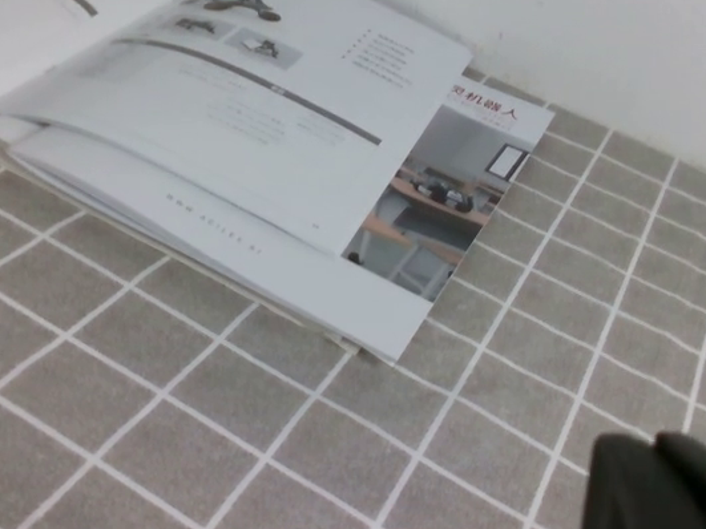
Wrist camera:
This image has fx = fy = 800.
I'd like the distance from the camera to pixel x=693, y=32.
About 528 millimeters.
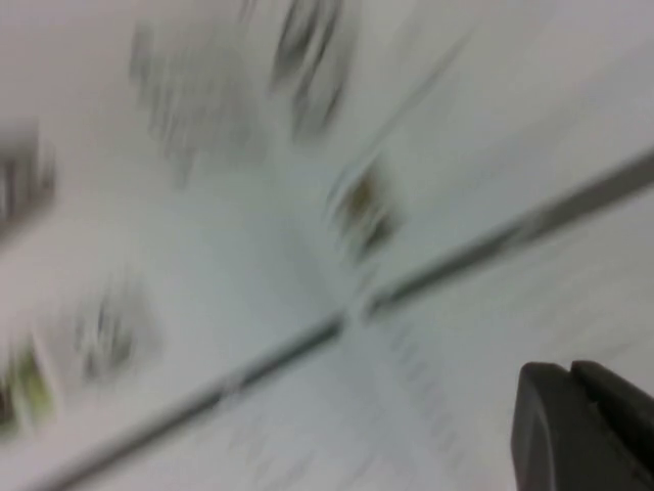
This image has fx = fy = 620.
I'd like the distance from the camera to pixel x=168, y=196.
About 265 millimeters.
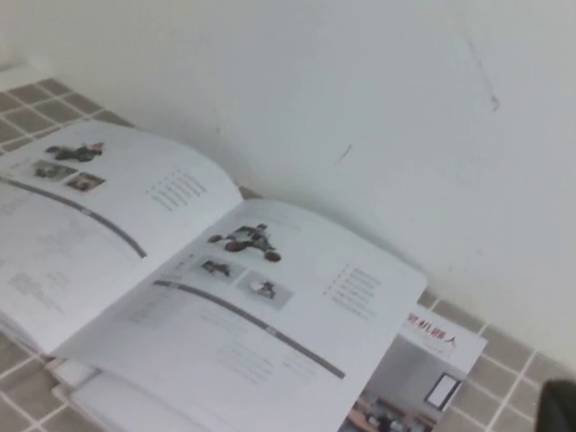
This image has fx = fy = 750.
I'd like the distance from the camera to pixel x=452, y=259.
About 681 millimeters.
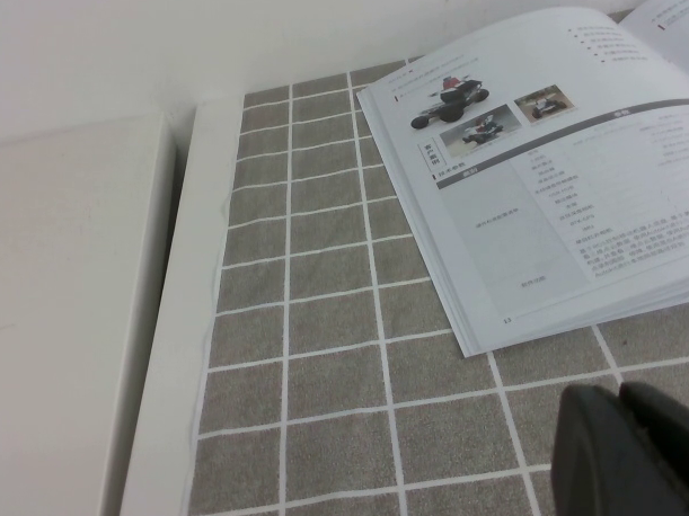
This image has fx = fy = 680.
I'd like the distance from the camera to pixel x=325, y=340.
About 349 millimeters.
